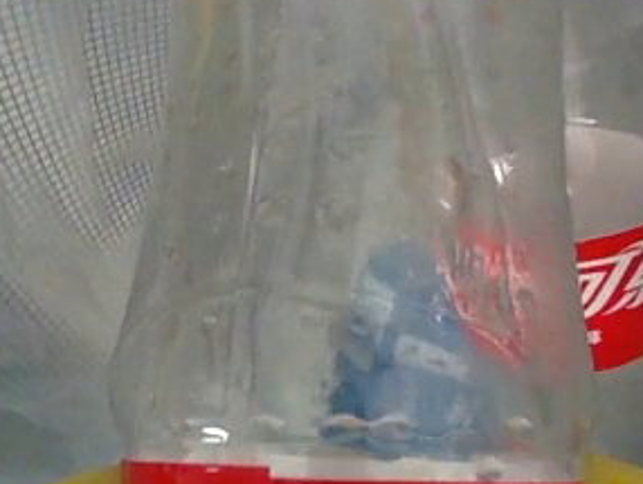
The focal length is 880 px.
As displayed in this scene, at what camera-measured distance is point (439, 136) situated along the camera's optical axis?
77 millimetres

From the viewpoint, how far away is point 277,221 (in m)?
0.074

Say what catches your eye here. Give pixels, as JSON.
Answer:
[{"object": "clear bottle", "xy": [356, 305]}]

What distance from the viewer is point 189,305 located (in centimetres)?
7.4

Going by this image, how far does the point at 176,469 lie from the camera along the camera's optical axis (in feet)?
0.223

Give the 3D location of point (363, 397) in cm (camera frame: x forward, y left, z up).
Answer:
(6.7, -0.3, -1.2)

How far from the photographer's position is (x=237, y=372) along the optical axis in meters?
0.070

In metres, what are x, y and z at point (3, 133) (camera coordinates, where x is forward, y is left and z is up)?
(0.196, 0.071, 0.024)

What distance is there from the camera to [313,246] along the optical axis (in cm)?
7.3

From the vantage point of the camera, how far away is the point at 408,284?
0.071 metres

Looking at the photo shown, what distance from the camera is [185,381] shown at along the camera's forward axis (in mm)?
71
